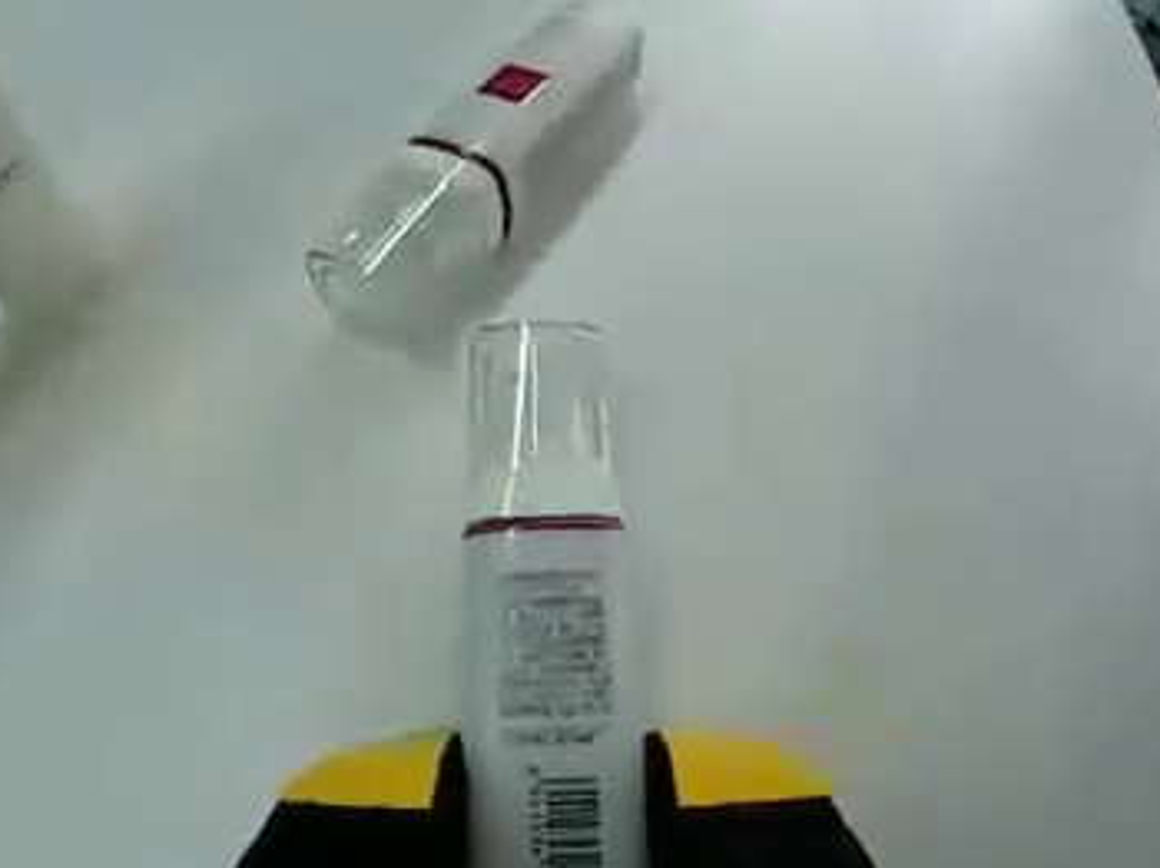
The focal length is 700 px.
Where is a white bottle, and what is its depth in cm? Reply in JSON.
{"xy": [545, 637], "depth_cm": 10.3}
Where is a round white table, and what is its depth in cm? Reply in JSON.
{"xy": [946, 442], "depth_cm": 14.6}
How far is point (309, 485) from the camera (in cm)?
14.3
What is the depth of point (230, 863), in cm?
10.5
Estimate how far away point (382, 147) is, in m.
0.192
